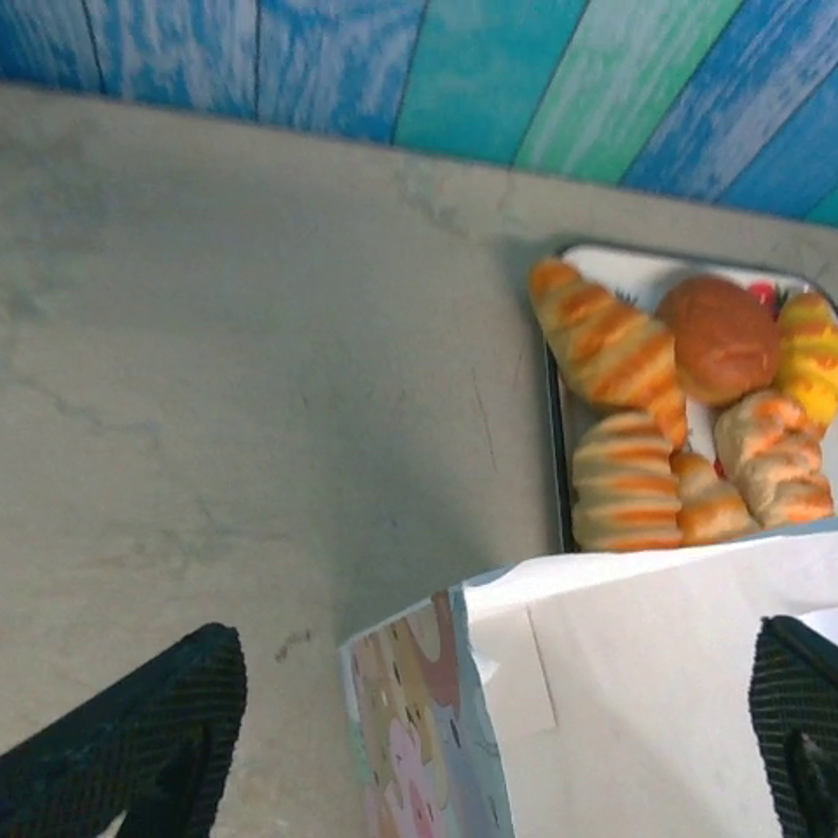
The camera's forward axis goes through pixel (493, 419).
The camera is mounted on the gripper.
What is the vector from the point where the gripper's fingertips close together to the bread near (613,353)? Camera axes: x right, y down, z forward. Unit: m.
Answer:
[0.073, -0.074, 0.322]
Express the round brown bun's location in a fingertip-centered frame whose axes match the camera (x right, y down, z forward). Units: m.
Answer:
[0.157, -0.086, 0.361]
